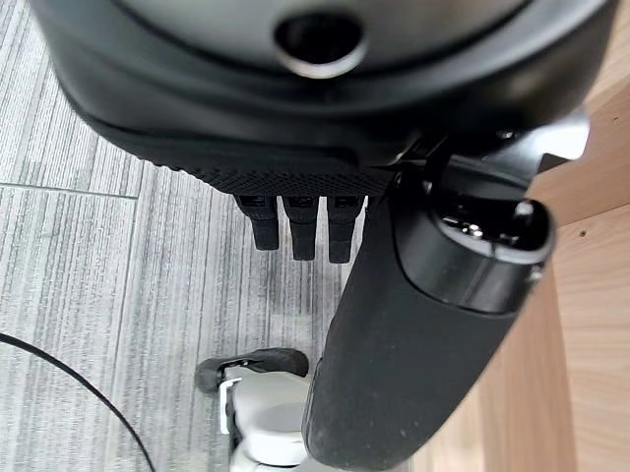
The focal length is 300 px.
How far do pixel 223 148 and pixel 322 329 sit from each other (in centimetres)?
53.6

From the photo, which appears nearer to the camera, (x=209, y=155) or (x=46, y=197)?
(x=209, y=155)

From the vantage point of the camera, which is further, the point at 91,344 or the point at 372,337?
the point at 91,344

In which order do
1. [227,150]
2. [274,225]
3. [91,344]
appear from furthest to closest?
[91,344]
[274,225]
[227,150]

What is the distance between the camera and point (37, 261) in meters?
0.486

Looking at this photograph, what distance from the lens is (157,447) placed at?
0.474 meters

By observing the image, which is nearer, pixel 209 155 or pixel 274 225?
pixel 209 155

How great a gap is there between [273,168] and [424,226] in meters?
0.037

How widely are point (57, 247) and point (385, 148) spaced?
639 millimetres

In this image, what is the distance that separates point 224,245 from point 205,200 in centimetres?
9.5

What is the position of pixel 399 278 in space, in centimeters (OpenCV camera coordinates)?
(1.4, 0.6, 6.1)

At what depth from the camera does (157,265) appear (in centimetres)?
52.7

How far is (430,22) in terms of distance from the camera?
0.043 metres

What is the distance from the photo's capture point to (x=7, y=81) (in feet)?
1.726

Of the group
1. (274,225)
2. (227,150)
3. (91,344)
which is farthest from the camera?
(91,344)

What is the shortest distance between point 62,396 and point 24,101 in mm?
516

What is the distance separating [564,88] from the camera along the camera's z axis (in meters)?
0.049

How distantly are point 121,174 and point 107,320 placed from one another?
0.844 feet

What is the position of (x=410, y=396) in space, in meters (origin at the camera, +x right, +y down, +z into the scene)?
(0.020, 0.036, 0.073)

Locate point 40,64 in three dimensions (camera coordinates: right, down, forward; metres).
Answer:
(-0.540, -0.343, 0.547)

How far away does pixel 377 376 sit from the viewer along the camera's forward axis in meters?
0.073

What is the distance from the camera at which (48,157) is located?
51.9cm

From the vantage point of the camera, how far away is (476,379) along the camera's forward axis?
6.8cm
